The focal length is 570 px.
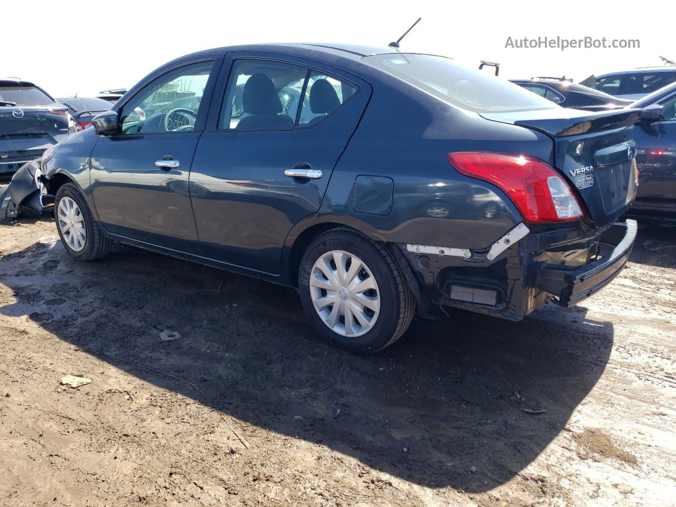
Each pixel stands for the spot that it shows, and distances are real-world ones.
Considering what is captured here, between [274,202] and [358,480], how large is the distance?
1.74 m

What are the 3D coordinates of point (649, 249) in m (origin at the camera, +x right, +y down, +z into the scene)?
(3.08, -0.04, 5.66)

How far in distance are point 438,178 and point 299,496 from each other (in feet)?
5.23

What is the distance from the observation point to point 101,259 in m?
5.27

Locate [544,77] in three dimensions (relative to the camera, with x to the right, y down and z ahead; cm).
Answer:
(351, -299, 976)

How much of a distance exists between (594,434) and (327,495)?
1.32 m

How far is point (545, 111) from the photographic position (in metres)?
3.29

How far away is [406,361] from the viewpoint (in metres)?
3.40

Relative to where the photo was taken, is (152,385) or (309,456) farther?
(152,385)

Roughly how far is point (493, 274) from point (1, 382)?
2.72 meters

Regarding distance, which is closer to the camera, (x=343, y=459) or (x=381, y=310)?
(x=343, y=459)

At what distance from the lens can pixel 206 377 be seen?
3.23m

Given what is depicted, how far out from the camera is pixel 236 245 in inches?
151

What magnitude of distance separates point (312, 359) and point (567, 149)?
1.82 m

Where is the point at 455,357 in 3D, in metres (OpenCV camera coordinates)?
(0.71, 0.63, 3.46)

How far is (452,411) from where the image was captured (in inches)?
114

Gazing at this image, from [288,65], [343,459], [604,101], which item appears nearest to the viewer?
[343,459]

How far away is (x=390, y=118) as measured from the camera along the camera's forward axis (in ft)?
10.2

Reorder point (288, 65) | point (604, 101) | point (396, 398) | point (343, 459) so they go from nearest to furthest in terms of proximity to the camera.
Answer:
point (343, 459), point (396, 398), point (288, 65), point (604, 101)

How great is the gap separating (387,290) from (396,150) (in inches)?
29.9

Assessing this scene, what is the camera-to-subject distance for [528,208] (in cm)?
267

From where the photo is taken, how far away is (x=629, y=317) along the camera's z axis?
406 centimetres
